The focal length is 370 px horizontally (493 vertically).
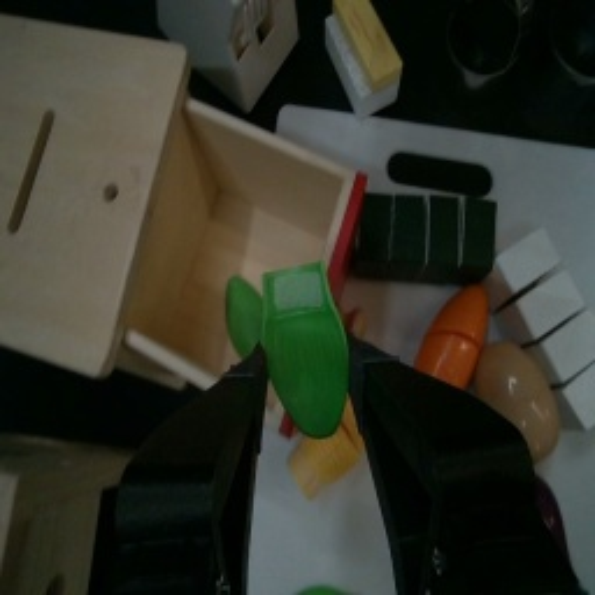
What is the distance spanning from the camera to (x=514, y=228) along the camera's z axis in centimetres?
26.6

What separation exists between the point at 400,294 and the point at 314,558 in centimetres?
14.9

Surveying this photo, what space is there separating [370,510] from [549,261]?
16.8 centimetres

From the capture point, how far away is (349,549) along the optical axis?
0.786 feet

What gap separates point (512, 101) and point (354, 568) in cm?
28.7

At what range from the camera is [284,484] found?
0.828ft

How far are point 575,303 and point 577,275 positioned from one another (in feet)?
0.121

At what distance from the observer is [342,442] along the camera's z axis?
0.232 meters

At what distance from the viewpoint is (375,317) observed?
0.264m

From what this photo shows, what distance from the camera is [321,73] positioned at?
305 millimetres

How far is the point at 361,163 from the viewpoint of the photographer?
0.940 ft

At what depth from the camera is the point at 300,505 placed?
0.814ft

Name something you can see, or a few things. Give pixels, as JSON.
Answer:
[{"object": "open wooden drawer", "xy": [245, 233]}, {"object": "green corn husk", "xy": [298, 349]}]

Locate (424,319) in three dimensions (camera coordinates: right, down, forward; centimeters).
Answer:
(9.0, 1.0, 26.0)

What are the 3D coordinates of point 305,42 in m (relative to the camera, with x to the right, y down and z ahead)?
(0.006, -0.166, 0.311)
